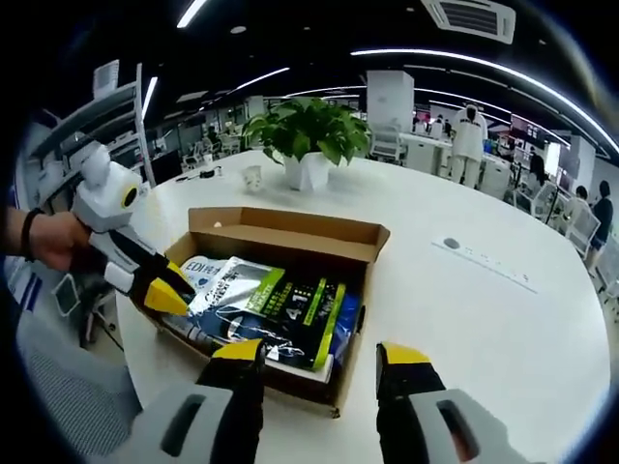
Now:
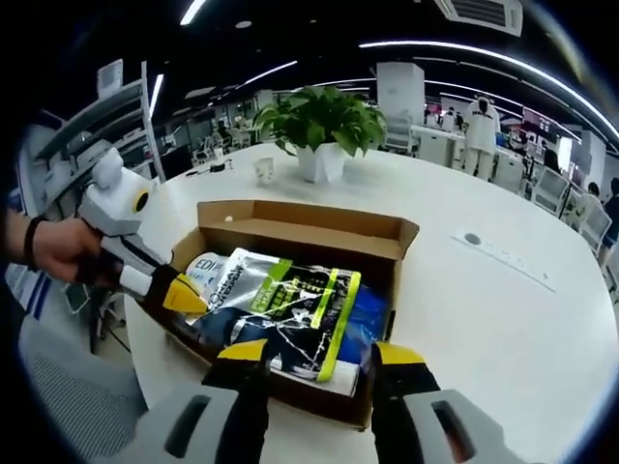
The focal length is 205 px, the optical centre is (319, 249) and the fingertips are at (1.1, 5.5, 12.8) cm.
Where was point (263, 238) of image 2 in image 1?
[250, 243]
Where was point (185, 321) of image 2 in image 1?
[178, 318]
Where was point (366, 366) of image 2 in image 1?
[340, 357]
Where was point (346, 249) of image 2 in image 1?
[326, 253]
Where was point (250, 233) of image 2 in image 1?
[237, 238]
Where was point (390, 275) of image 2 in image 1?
[362, 276]
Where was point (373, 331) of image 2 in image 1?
[346, 326]
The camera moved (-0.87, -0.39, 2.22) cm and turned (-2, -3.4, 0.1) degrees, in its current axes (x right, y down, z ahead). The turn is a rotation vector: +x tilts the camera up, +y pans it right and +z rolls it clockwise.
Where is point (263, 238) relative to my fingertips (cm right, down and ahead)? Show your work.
Match in image 1: (250, 243)
Lens distortion: small
Corrected for the turn = (250, 243) rotated by (2, 3.4, -0.1) degrees = (263, 236)
Disparity in y = 236 − 238 = -2 px, too small to triangulate
Estimated depth ≈ 24.4 cm
Right of the camera ≈ -6.9 cm
Down from the camera ≈ -1.3 cm
From the fingertips = (right, down, depth) − fingertips = (-6.9, -1.3, 24.4) − (1.1, 5.5, 12.8) = (-8.0, -6.8, 11.6) cm
Is that point where the fingertips would close? no
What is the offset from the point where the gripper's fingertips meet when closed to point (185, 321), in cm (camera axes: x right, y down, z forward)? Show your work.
Match in image 1: (178, 318)
Lens distortion: too large to triangulate
Estimated depth ≈ 16.7 cm
Right of the camera ≈ -13.8 cm
Down from the camera ≈ 7.4 cm
From the fingertips = (right, down, depth) − fingertips = (-13.8, 7.4, 16.7) − (1.1, 5.5, 12.8) = (-14.9, 1.9, 3.9) cm
Is that point where the fingertips would close? no
